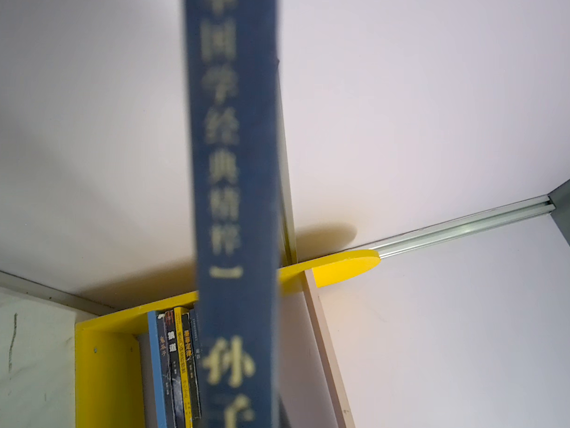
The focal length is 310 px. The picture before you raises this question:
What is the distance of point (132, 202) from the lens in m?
0.354

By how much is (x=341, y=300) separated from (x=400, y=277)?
0.136 m

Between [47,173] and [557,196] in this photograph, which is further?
[557,196]

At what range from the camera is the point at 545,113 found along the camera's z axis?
434 millimetres

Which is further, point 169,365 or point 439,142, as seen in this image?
point 169,365

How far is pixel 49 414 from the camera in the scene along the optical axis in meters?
0.393

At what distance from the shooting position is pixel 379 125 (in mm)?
352

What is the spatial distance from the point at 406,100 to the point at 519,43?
96 millimetres

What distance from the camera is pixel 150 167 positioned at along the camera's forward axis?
0.311m

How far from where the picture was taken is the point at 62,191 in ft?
0.995

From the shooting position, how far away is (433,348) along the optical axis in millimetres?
665

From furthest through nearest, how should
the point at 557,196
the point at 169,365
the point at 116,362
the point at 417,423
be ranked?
the point at 557,196
the point at 417,423
the point at 116,362
the point at 169,365

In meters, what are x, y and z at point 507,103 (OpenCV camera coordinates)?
(0.244, -0.114, 0.390)

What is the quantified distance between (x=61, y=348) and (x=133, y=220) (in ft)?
0.826

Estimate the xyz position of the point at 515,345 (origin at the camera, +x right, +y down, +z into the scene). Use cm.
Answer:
(44.1, 23.9, 66.4)

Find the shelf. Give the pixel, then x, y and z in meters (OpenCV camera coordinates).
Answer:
(107, 409), at (-0.315, 0.324, 0.511)

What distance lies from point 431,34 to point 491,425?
2.157 ft

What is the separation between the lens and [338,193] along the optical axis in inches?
18.03
